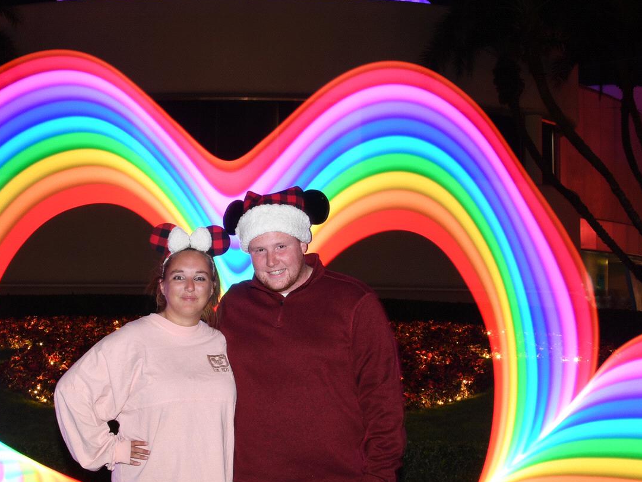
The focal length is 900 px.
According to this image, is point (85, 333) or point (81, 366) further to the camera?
point (85, 333)

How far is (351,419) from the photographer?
3826mm

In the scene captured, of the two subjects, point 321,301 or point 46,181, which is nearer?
point 321,301

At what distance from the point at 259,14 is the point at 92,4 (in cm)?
432

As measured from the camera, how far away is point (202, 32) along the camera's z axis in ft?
74.0

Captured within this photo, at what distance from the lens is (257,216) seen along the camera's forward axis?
4138 mm

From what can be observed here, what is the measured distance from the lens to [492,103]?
24661 millimetres

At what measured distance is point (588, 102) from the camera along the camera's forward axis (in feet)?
116

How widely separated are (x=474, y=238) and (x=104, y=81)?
13.4ft

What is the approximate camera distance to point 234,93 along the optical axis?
22794mm

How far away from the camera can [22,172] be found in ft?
29.7

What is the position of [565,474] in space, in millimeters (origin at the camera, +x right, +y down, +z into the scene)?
(2192, 2106, 8294)

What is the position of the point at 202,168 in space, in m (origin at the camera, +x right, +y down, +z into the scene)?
(-1.23, -0.75, 9.24)

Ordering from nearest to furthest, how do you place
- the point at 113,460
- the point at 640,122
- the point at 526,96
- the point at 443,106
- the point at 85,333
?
1. the point at 113,460
2. the point at 443,106
3. the point at 85,333
4. the point at 640,122
5. the point at 526,96

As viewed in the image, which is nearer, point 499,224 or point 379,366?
point 379,366

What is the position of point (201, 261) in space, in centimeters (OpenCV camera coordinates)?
(-53, 9, 393)

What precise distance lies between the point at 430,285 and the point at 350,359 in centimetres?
1996

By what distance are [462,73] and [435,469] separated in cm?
1599

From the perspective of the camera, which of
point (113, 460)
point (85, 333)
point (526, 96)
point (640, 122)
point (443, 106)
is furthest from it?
point (526, 96)

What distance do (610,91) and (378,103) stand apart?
31.1m

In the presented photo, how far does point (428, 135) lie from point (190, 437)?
256 inches

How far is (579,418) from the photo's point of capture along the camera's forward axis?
903cm

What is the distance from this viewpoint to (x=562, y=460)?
842 centimetres
